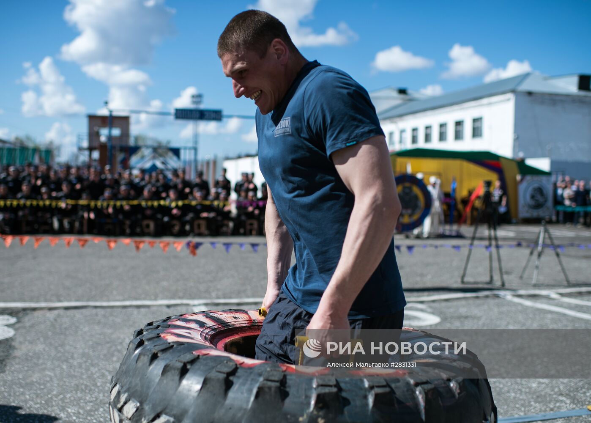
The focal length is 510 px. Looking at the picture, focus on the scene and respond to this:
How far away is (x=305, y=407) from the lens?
141 centimetres

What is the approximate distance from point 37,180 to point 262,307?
15.7 metres

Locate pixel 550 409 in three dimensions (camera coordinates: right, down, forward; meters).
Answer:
(1.59, 1.24, 3.20)

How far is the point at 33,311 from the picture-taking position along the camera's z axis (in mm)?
5352

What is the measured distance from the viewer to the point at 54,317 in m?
5.19

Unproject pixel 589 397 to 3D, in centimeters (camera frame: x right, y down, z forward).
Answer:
(195, 124, 340)

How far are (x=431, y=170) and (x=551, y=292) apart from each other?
50.9 feet

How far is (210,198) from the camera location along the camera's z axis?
1602 cm

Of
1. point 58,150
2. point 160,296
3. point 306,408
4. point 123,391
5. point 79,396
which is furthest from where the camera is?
point 58,150

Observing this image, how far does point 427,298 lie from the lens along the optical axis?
6426mm

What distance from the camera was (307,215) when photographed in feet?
5.90

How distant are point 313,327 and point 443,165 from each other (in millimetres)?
21877

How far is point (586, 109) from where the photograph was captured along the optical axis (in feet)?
120

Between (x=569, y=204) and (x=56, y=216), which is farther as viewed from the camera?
(x=569, y=204)

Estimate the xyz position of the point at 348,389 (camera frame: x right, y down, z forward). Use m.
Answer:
(0.15, 0.50, 1.45)

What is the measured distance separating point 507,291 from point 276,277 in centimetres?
561

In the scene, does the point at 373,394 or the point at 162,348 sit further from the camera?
the point at 162,348

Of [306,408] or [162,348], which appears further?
[162,348]

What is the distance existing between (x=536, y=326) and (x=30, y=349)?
4714 millimetres

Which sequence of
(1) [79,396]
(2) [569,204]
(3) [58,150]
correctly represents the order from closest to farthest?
(1) [79,396]
(2) [569,204]
(3) [58,150]

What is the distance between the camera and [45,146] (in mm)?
43406

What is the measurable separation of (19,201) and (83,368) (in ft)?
42.8

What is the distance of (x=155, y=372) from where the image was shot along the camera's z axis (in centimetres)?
163
